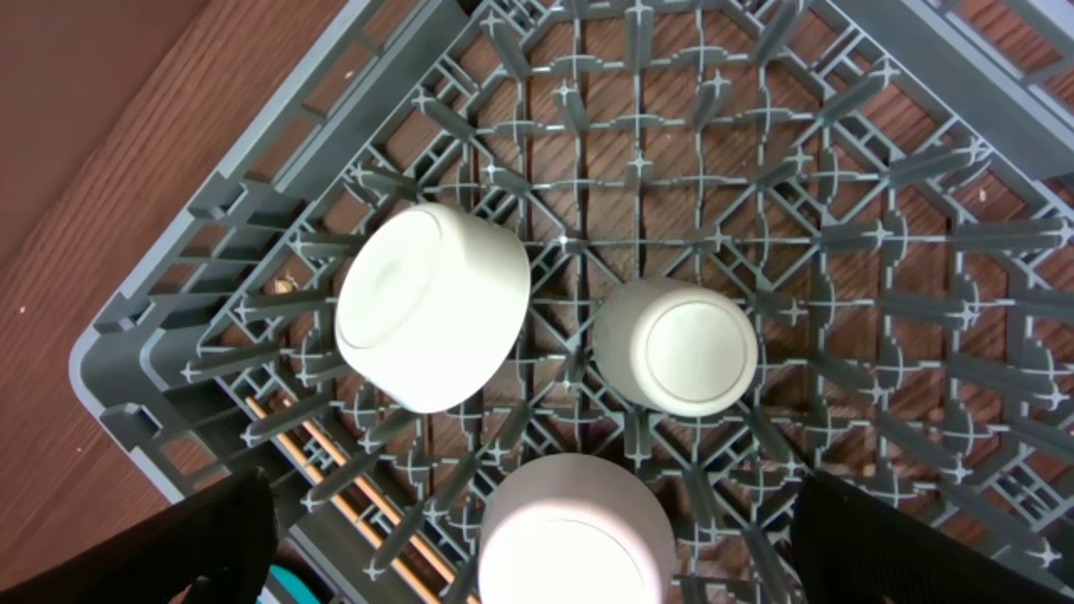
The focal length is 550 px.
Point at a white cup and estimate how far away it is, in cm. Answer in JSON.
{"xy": [433, 296], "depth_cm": 26.2}
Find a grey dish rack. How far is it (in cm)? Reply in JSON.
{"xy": [203, 343], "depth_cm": 40.2}
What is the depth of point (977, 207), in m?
0.327
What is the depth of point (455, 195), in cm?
37.4
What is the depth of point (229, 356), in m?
0.384
